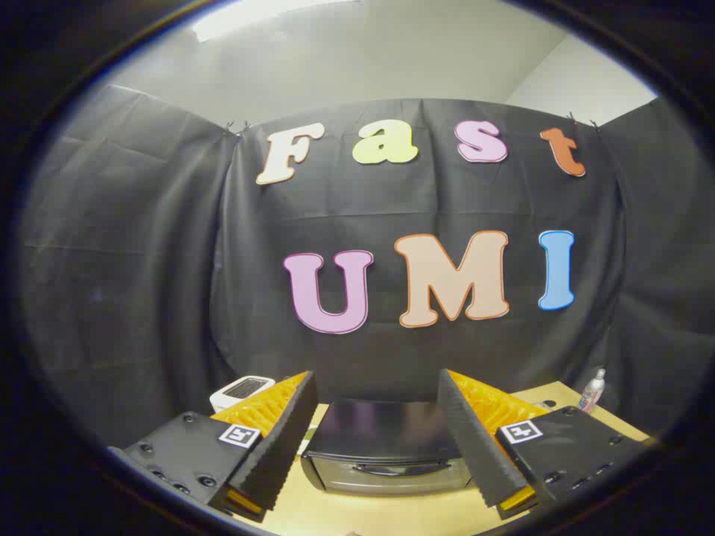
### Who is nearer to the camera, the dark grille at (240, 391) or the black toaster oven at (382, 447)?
the black toaster oven

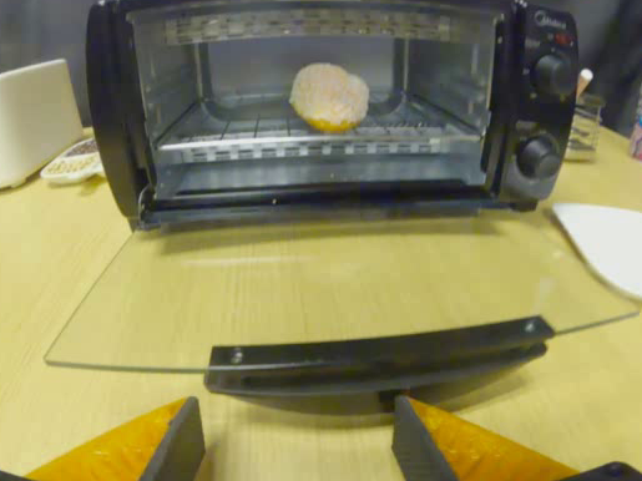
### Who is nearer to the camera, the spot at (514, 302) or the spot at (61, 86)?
the spot at (514, 302)

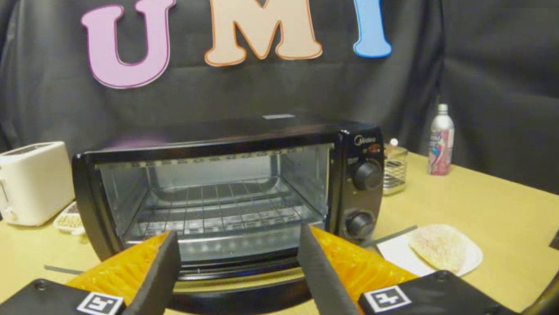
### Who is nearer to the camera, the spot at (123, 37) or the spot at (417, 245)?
the spot at (417, 245)

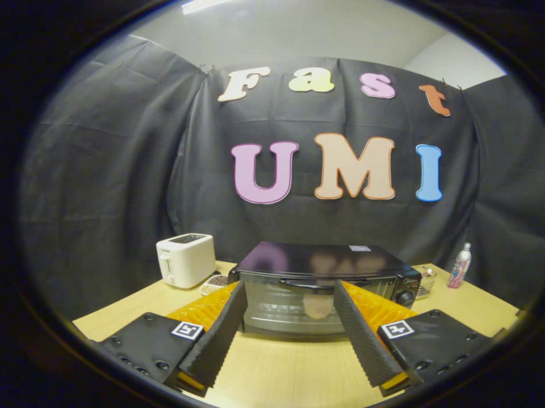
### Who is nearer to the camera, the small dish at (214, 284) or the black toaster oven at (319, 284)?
the black toaster oven

